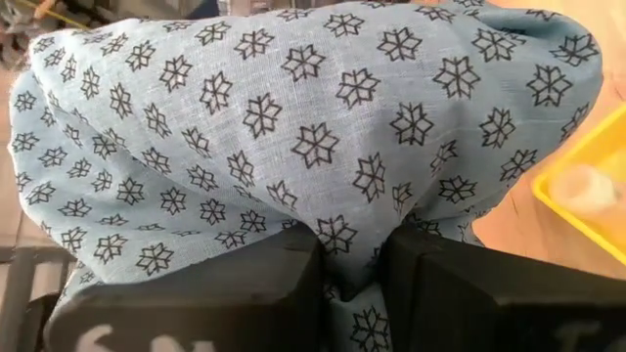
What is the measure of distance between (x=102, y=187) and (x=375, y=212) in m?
0.082

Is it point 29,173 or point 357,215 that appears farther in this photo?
point 29,173

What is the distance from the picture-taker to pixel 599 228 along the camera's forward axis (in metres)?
0.208

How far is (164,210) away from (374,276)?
6.3 cm

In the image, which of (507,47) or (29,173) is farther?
(29,173)

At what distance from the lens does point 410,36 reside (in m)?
0.072

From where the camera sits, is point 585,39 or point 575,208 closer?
point 585,39

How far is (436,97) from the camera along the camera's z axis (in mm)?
72

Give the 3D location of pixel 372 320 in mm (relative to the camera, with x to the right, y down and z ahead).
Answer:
(14, 36, 79)

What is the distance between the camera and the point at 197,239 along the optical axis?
0.300 ft

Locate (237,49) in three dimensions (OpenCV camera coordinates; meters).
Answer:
(-0.018, -0.030, 0.072)

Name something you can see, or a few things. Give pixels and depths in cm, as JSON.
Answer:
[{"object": "light-blue cloth", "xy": [341, 248], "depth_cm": 7.9}]

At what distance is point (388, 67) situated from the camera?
0.070 meters

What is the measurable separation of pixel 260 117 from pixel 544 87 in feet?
0.220

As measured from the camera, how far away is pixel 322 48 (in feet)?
0.231

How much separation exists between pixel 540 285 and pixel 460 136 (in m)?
0.048

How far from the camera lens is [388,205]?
77 mm

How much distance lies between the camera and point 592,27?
10.67 inches
